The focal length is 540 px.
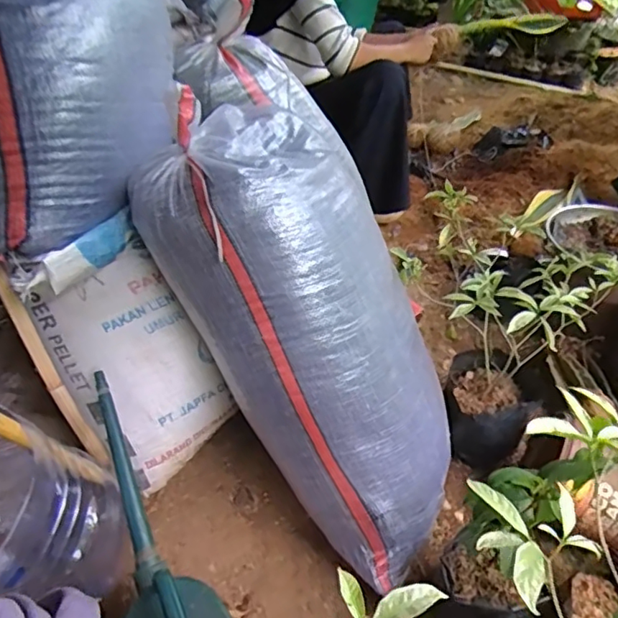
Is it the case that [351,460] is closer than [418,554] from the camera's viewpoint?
Yes

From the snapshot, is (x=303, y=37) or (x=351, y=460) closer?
(x=351, y=460)

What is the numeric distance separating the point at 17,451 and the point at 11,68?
549 millimetres

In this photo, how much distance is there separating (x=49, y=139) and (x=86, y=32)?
14.5cm

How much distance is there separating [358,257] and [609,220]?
0.760 m

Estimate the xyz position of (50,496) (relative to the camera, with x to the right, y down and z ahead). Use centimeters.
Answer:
(-33.6, 24.4, 70.5)

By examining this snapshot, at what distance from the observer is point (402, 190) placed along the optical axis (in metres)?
1.427

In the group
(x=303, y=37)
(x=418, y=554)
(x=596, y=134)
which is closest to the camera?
(x=418, y=554)

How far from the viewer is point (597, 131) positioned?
1.862 metres

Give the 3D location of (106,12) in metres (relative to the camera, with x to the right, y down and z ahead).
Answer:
(-0.269, -0.394, 0.708)

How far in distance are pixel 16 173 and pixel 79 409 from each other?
1.220ft

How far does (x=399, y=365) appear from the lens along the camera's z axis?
2.442ft

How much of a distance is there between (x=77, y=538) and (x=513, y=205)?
137.6cm

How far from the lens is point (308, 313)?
0.676 metres

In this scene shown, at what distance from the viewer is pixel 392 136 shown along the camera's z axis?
4.487 ft

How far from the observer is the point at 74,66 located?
0.673 meters

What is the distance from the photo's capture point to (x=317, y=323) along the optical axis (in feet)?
2.230

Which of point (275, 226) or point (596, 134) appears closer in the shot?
point (275, 226)

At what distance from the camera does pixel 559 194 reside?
1607 mm

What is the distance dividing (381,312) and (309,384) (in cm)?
14.0

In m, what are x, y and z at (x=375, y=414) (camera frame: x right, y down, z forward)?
(0.087, 0.138, 0.719)

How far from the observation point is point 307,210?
26.34 inches

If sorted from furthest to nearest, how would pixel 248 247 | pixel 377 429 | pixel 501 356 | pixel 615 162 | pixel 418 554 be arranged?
1. pixel 615 162
2. pixel 501 356
3. pixel 418 554
4. pixel 377 429
5. pixel 248 247
